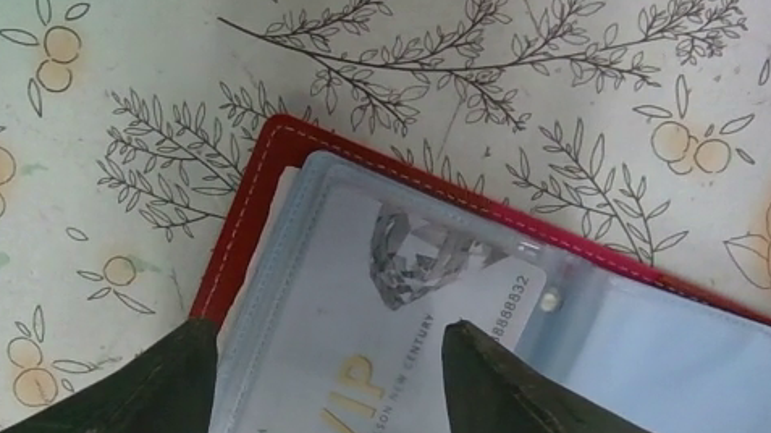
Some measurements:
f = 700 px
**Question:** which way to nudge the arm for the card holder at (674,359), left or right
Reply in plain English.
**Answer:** Looks like right.

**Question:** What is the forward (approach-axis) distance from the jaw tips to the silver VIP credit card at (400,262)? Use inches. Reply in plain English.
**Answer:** Around 0.8 inches forward.

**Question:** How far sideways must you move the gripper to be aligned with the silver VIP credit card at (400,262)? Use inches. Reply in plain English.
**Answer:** 0.7 inches right, roughly.

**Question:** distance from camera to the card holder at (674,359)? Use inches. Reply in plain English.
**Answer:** Its depth is about 6.4 inches.

